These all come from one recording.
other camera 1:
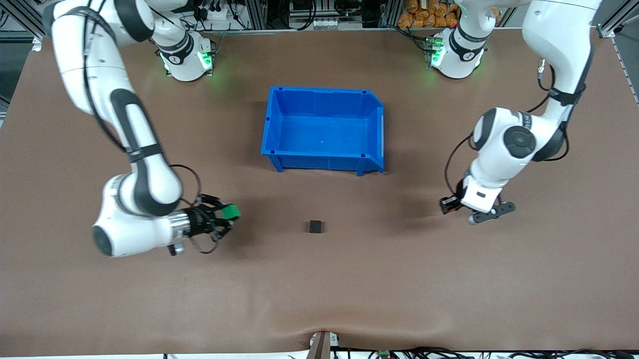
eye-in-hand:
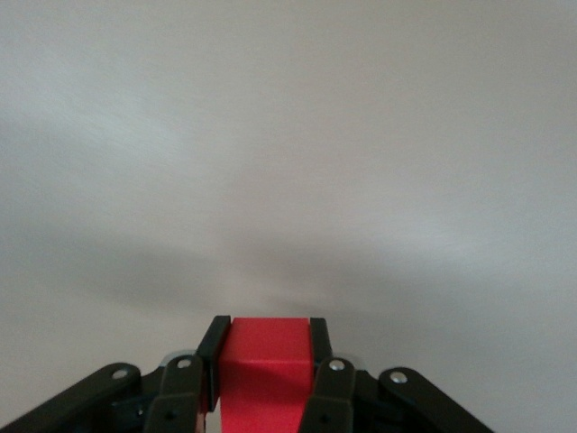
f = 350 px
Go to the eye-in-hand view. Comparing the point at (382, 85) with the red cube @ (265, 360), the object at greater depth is the point at (382, 85).
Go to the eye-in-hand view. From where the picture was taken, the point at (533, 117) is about 0.274 m away.
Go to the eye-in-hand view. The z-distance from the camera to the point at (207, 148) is 0.250 m.
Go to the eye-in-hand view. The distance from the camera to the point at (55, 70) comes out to 0.237 m.
